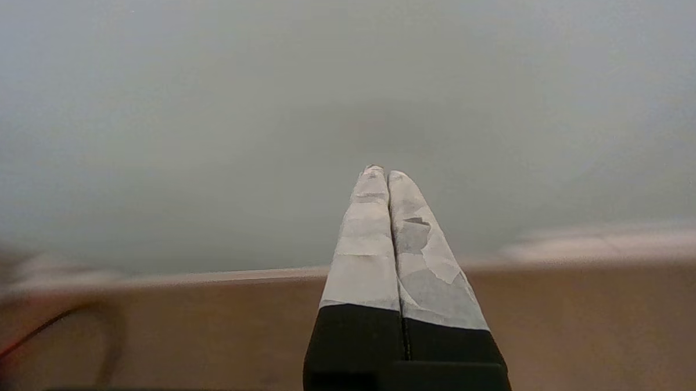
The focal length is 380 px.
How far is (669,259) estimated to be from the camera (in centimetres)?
89.6

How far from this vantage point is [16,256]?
2.662 ft

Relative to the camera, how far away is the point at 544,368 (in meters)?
0.804

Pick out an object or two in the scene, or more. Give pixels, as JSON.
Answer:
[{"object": "door panel", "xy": [348, 96]}]

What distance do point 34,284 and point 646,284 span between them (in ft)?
4.684

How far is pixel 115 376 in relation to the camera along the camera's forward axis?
0.808 metres

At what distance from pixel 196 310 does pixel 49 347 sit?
0.338 metres

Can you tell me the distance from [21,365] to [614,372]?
4.314ft

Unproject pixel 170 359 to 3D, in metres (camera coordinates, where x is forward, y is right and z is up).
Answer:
(0.821, -0.397, -0.367)

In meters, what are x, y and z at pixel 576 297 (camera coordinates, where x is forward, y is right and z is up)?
(0.869, 0.540, -0.241)

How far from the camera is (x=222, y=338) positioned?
0.839 m

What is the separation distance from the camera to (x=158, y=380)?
0.805 meters

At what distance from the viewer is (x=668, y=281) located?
2.901ft

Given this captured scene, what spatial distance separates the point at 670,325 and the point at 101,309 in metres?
1.328

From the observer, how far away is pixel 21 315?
2.806 ft
